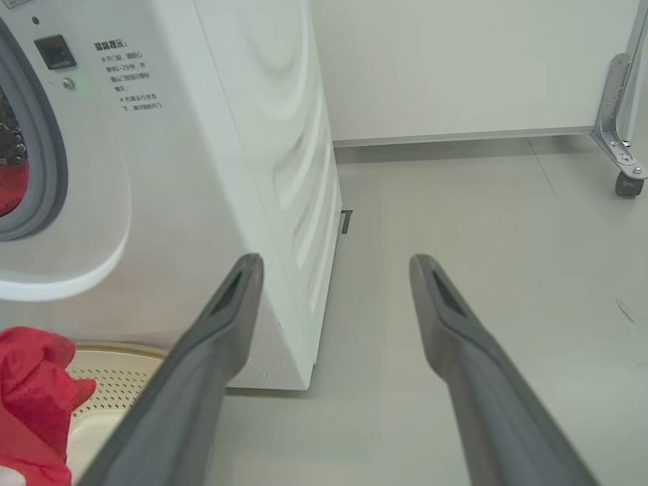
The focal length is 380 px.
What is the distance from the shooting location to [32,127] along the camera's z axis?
0.949ft

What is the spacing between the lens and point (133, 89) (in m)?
0.246

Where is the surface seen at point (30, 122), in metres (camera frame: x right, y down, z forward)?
(-0.230, -0.095, 0.286)

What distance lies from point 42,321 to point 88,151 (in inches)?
10.92

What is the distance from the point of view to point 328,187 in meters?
0.707

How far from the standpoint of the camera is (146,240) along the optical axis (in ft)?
1.096

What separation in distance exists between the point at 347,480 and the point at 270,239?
0.307 metres

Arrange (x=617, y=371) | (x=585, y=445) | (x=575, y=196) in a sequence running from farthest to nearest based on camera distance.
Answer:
1. (x=575, y=196)
2. (x=617, y=371)
3. (x=585, y=445)

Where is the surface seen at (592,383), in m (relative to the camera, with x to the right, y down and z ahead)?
(0.350, 0.183, 0.478)

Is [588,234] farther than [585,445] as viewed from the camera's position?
Yes

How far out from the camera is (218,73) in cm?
28.7

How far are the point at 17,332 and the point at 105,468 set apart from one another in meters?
0.354

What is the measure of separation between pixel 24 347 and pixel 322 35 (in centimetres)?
74.7

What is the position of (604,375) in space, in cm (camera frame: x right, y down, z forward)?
(37.0, 17.5, 48.2)

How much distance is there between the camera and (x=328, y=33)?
30.73 inches

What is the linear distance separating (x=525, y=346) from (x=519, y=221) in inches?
11.57

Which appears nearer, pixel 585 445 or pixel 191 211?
pixel 191 211

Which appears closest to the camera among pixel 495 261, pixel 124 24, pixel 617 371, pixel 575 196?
pixel 124 24

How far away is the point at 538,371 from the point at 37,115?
62.1 cm

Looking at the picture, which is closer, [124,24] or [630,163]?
[124,24]

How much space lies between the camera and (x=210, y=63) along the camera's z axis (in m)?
0.274

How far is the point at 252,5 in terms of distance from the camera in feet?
1.189

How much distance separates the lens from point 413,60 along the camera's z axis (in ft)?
2.596
